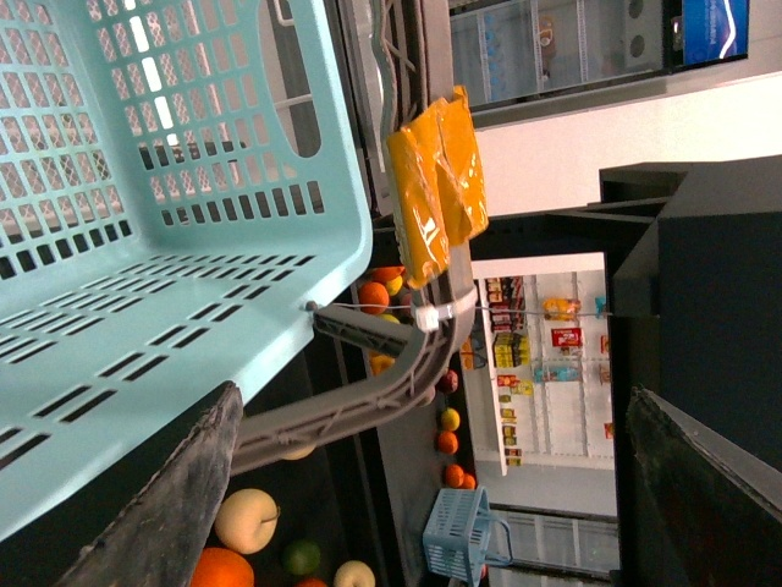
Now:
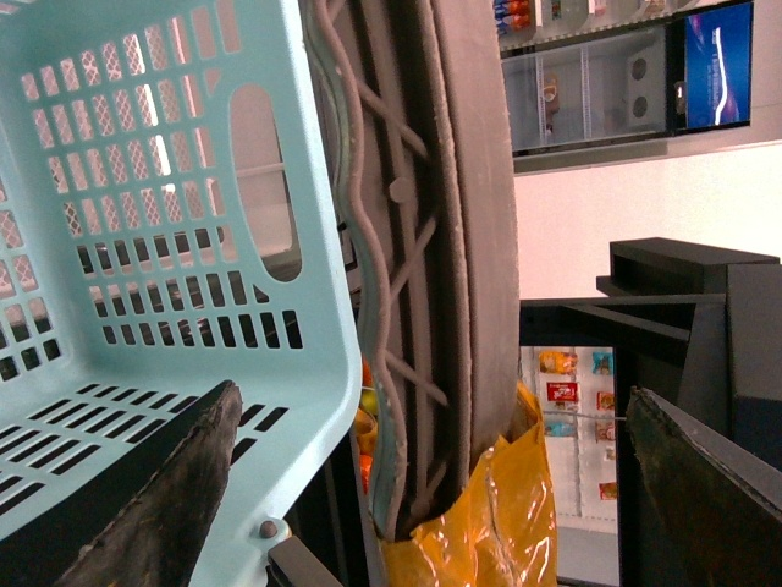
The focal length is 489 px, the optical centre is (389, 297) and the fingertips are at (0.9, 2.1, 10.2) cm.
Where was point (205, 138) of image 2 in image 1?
[239, 42]
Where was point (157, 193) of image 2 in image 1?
[202, 91]
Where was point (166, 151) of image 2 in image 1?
[208, 55]
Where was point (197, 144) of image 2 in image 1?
[233, 47]
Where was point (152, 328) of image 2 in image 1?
[202, 208]
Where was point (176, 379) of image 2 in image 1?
[224, 247]
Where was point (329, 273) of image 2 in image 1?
[342, 146]
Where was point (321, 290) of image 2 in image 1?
[337, 161]
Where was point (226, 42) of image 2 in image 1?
out of view
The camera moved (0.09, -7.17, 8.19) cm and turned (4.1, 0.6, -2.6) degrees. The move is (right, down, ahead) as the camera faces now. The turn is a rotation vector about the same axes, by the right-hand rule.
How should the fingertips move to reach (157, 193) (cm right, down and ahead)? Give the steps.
Same point in image 1: (202, 91)
Lens distortion: small
Corrected for the turn = (202, 91) rotated by (-4.1, -0.6, 2.6) degrees = (210, 122)
Disparity in y = 122 - 193 = -71 px
Pixels from centre = 122 - 297 = -175 px
Depth = (focal length · move down - pixels from centre · move ahead) / disparity = (489 · (-7.17) - (-175) · 8.19) / (-71) = (-3506.13 - (-1433.25)) / (-71) = -2072.88 / (-71) = 29.2 cm
Right of the camera ≈ -14.1 cm
Down from the camera ≈ -6.3 cm
Offset = (right, down, depth) - fingertips = (-14.1, -6.3, 29.2) - (0.9, 2.1, 10.2) = (-15.0, -8.4, 19.0) cm
Between the fingers? no
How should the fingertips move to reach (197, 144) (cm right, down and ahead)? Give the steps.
Same point in image 1: (233, 47)
Lens distortion: small
Corrected for the turn = (233, 47) rotated by (-4.1, -0.6, 2.6) degrees = (243, 82)
Disparity in y = 82 - 144 = -62 px
Pixels from centre = 82 - 297 = -215 px
Depth = (focal length · move down - pixels from centre · move ahead) / disparity = (489 · (-7.17) - (-215) · 8.19) / (-62) = (-3506.13 - (-1760.85)) / (-62) = -1745.28 / (-62) = 28.1 cm
Right of the camera = (x - centre x) · depth / focal length = (197 - 389) · 28.1 / 489 = -11.0 cm
Down from the camera = (y - centre y) · depth / focal length = (144 - 297) · 28.1 / 489 = -8.8 cm
Offset = (right, down, depth) - fingertips = (-11.0, -8.8, 28.1) - (0.9, 2.1, 10.2) = (-11.9, -10.9, 17.9) cm
Between the fingers? no
